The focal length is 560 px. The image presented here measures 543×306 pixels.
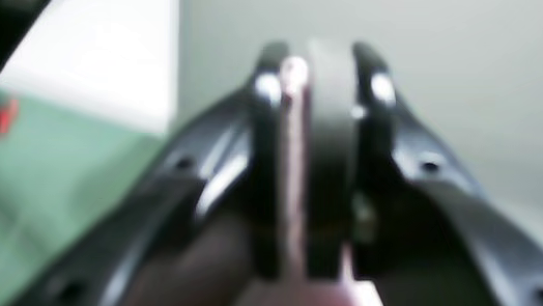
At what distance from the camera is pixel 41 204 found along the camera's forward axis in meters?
0.55

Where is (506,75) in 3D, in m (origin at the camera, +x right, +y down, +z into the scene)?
(0.206, -0.068, 0.477)

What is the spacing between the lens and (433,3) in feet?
1.46

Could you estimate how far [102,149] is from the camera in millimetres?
598

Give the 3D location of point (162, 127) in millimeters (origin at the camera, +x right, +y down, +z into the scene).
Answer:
(-118, -29, 626)

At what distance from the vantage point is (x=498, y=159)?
543 mm

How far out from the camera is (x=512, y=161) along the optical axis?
54.2cm

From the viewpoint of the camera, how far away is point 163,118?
0.63m

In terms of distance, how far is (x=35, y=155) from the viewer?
1.917 ft

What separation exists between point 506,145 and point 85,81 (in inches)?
17.94

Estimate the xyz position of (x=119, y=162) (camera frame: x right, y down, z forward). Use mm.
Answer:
(-153, 8, 587)

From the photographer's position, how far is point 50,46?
0.68 m

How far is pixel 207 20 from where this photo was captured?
501 millimetres

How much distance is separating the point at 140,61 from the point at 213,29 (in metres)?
0.20
